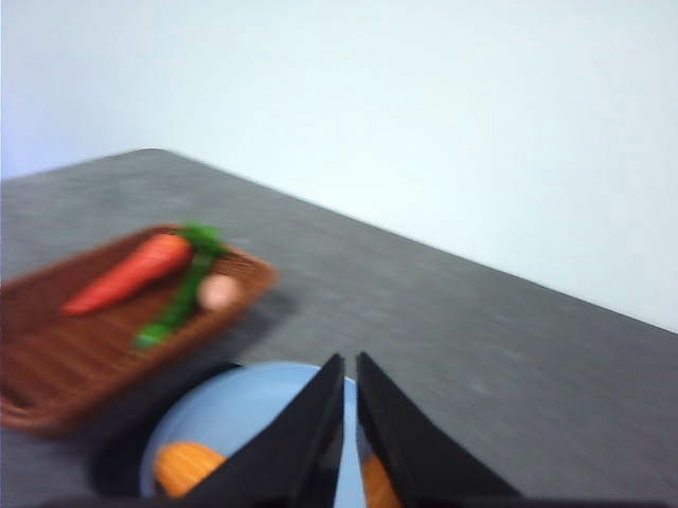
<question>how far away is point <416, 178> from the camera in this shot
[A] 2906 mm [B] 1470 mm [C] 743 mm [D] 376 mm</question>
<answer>C</answer>
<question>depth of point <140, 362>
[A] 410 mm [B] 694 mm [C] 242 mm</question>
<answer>A</answer>
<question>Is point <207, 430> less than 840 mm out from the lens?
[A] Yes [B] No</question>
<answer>A</answer>
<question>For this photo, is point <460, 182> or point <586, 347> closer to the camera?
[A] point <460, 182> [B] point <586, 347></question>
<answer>B</answer>
